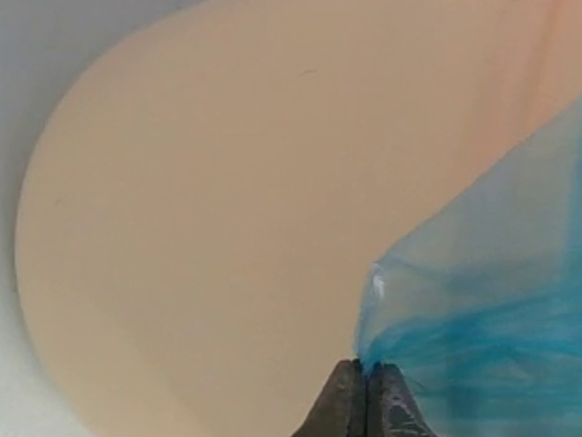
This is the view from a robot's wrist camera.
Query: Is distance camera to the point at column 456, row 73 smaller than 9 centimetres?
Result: no
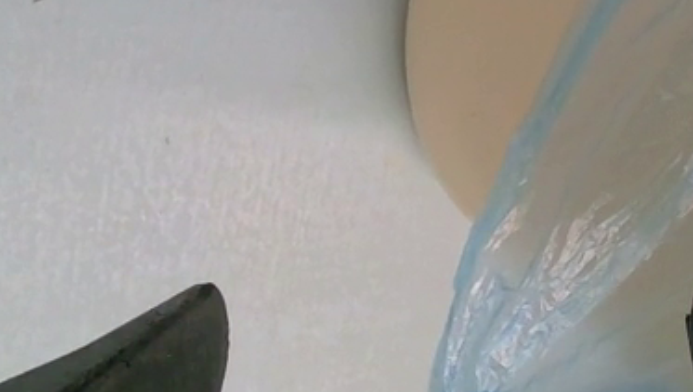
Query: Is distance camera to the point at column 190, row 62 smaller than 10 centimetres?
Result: no
